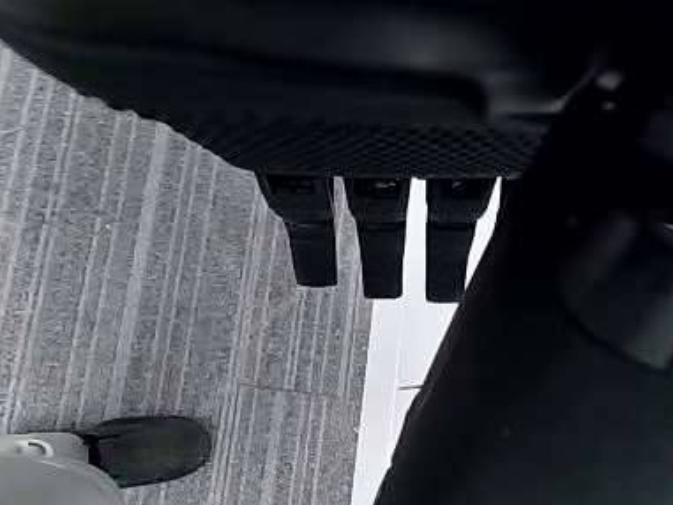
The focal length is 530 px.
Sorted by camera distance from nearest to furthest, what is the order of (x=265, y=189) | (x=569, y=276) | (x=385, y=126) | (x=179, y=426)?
1. (x=569, y=276)
2. (x=385, y=126)
3. (x=265, y=189)
4. (x=179, y=426)

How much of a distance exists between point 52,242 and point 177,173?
0.491 feet

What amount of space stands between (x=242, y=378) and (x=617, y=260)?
60.6 cm

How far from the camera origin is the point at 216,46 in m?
0.053

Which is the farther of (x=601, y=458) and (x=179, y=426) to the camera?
(x=179, y=426)

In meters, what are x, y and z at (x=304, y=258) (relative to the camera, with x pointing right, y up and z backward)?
(-0.009, -0.002, -0.159)

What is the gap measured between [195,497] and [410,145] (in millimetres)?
584

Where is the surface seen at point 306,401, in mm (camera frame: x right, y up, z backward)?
(-36, -181, -632)

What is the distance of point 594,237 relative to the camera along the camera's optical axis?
0.141ft

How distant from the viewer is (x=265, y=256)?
0.664 meters

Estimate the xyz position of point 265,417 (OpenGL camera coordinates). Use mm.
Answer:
(-82, -192, -611)

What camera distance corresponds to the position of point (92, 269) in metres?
0.595

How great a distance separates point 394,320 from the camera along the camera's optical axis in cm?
61.7

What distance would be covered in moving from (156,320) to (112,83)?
0.574m

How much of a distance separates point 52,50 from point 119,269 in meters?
0.585

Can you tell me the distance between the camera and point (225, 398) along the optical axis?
603 mm

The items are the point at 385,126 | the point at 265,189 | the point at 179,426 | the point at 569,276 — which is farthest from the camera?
the point at 179,426

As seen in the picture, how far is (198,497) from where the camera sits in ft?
1.852

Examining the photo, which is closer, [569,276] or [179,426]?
[569,276]

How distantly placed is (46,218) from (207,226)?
15.5 centimetres

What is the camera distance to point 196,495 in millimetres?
565

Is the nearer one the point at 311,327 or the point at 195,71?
the point at 195,71

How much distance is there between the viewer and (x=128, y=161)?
63.9 cm
